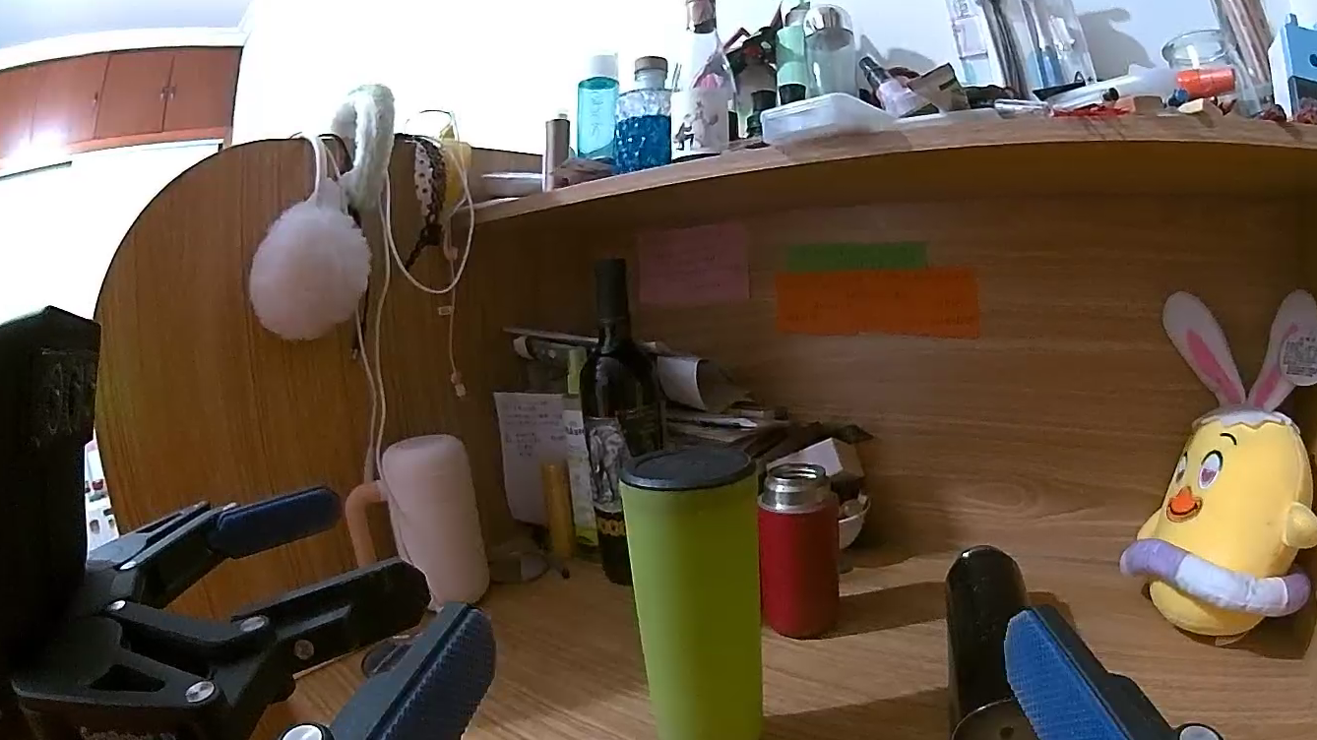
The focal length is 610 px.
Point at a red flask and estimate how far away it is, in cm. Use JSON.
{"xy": [798, 564], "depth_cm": 43.8}
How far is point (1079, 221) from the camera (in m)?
0.459
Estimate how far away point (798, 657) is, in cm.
42.7
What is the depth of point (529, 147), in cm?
77.6
